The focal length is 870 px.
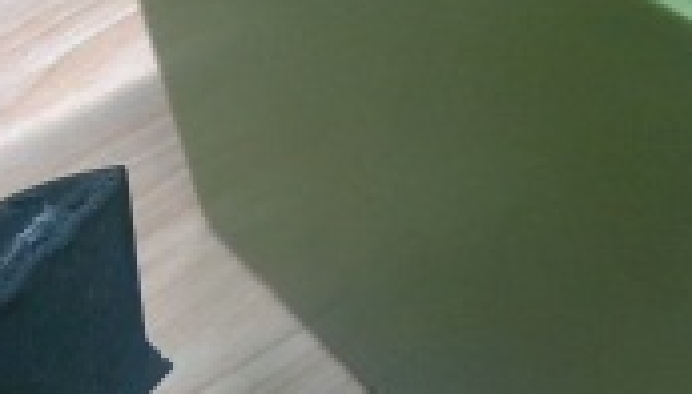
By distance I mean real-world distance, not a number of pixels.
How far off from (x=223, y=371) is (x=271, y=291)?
2.4cm

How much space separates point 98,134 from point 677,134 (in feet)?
0.679

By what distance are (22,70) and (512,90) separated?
22.3 cm

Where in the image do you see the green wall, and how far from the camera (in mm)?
[460,166], 113 mm

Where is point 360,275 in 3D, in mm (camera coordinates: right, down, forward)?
(3, 14, 161)

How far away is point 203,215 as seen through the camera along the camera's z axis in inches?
9.22

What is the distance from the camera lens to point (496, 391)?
13.9 cm

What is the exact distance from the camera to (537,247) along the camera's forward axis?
0.352 feet

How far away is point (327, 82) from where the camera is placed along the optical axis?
13.3 centimetres

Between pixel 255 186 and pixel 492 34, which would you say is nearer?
pixel 492 34

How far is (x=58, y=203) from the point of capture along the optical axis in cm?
8.8

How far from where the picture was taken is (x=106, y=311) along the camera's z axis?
91mm

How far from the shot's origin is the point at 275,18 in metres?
0.136

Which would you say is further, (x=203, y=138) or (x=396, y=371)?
(x=203, y=138)

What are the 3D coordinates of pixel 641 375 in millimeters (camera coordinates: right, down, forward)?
(36, 22, 102)

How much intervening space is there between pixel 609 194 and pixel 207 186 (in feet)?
0.448

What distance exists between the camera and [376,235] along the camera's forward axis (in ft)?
0.479

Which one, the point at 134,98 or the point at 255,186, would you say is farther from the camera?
the point at 134,98
